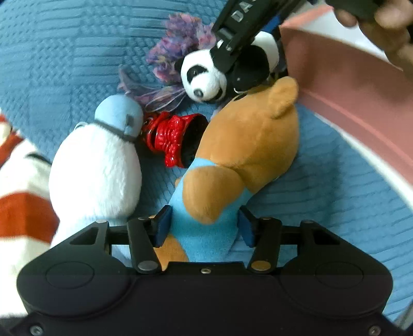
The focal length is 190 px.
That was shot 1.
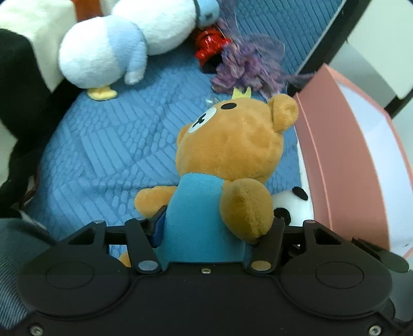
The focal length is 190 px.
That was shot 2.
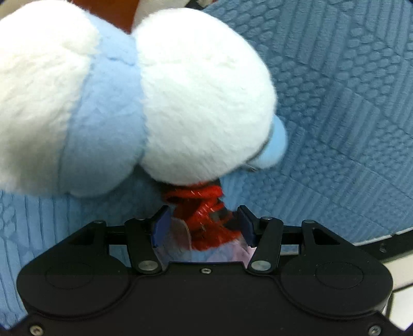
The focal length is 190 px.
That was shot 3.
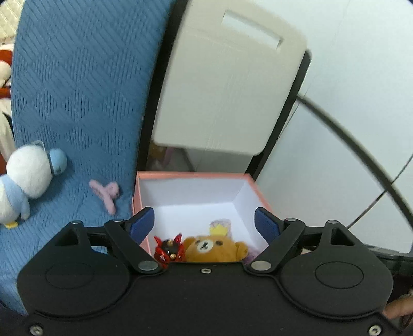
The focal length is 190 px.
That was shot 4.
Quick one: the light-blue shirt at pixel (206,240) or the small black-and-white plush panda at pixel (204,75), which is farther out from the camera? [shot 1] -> The small black-and-white plush panda sits farther back.
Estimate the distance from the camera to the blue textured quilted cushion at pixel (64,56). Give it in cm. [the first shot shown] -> That's 16.6 centimeters.
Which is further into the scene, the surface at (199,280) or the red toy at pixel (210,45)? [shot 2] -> The red toy at pixel (210,45), by depth.
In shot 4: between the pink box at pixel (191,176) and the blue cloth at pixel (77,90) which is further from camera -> The pink box is farther.
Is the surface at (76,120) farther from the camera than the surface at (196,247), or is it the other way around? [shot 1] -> The surface at (76,120), I'd say.
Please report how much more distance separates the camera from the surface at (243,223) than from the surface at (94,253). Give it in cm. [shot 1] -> Around 6.0 centimeters, I think.
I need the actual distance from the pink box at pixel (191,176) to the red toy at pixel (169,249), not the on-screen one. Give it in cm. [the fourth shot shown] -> Straight line: 21.1 centimeters.
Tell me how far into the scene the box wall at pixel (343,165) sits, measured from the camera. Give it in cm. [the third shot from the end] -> About 20.1 centimeters.
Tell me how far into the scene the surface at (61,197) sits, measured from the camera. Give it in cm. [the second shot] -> Depth: 19.8 centimeters.
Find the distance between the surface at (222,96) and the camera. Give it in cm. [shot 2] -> About 32.7 centimeters from the camera.
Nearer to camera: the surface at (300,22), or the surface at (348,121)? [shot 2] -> Pretty sure it's the surface at (348,121).
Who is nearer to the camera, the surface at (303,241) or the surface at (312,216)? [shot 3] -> Closer: the surface at (303,241)
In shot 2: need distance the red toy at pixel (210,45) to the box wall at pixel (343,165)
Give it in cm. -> Straight line: 26.3 centimeters.
